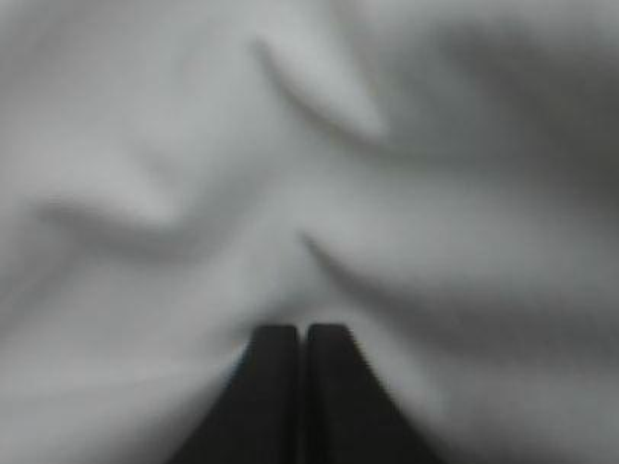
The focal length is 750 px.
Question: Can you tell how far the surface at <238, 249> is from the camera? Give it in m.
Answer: Along the camera's viewing axis, the surface at <238, 249> is 0.121 m out.

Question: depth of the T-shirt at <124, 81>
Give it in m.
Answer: In camera coordinates, the T-shirt at <124, 81> has a depth of 0.119 m.

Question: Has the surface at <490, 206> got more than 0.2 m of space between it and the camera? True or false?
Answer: False

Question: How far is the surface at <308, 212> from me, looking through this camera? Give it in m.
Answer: The surface at <308, 212> appears at a camera distance of 0.121 m.

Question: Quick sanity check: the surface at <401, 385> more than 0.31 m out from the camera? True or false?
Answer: False

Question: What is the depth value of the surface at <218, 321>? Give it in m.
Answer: The surface at <218, 321> is at a depth of 0.120 m.

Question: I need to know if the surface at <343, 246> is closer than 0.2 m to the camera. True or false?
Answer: True

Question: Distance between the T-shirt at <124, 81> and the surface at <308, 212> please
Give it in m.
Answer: Measured point to point, the T-shirt at <124, 81> and the surface at <308, 212> are 0.036 m apart.

